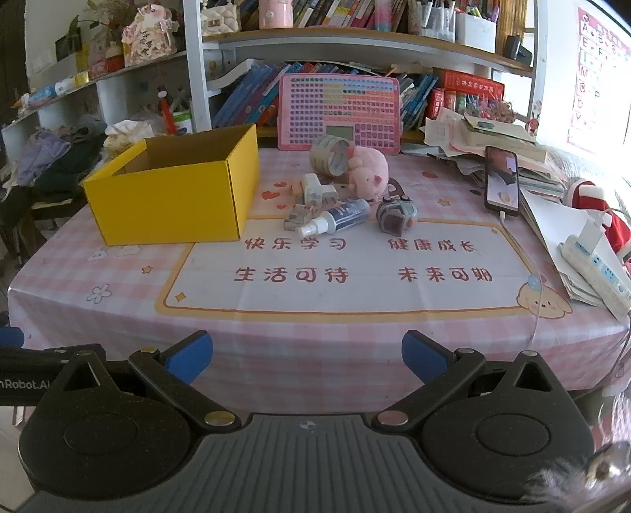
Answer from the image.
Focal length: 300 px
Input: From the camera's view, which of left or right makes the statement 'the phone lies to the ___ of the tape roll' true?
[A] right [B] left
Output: A
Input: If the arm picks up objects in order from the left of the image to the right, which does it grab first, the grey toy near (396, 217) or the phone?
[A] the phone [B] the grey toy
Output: B
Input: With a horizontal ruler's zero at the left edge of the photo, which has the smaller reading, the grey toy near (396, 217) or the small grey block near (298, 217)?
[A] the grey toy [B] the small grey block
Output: B
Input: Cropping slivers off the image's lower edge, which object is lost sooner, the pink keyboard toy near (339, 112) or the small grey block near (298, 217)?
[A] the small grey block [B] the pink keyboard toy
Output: A
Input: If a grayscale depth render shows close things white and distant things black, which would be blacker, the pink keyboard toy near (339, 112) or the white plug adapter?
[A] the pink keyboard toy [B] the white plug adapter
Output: A
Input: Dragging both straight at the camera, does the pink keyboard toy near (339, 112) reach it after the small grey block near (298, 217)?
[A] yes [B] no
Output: A
